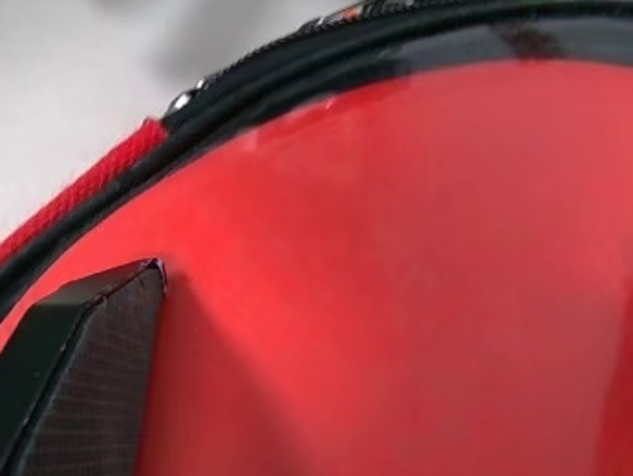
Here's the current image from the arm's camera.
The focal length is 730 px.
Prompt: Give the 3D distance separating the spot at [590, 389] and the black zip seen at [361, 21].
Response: 7.4 centimeters

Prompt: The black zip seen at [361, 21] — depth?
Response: 13.0 centimeters

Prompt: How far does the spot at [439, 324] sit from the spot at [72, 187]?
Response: 7.4 centimeters

